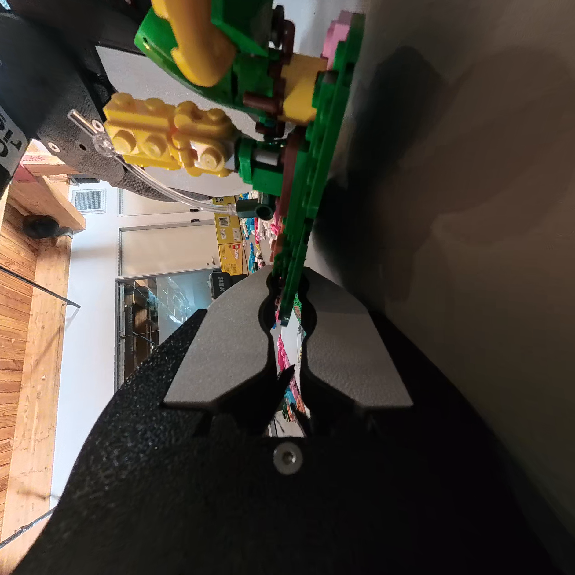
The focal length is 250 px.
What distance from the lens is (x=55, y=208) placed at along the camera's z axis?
3555 mm

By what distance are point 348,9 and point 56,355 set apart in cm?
462.1

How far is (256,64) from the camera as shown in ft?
0.209

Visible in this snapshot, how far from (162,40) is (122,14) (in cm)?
5.9

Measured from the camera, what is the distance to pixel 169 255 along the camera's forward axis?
428.1cm

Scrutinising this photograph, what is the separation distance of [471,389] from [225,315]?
7.8 cm

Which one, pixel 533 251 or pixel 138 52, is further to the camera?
pixel 138 52

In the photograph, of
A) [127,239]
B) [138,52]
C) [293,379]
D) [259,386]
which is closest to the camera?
[259,386]

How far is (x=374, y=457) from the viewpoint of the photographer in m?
0.050

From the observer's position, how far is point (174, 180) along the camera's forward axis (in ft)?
0.489

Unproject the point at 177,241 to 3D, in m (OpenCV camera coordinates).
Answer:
(-1.986, -0.825, 4.408)

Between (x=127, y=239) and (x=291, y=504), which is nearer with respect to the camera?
(x=291, y=504)

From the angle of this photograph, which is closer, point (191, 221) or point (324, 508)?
point (324, 508)

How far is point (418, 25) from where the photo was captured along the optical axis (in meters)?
0.065

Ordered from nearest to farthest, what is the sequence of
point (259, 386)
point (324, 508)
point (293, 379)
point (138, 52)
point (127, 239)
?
point (324, 508), point (259, 386), point (138, 52), point (293, 379), point (127, 239)

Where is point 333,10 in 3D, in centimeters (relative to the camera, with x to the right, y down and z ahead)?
(1.9, -11.2, 10.1)

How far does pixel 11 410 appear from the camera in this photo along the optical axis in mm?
2915

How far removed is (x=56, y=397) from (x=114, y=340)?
0.899 metres

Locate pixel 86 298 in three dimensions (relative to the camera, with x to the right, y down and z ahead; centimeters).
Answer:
(-306.5, 18.0, 371.0)

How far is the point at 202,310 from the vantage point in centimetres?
9.4

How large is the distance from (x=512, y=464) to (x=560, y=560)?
0.017 meters

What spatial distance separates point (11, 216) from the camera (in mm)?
3298

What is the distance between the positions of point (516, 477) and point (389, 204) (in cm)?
7.9
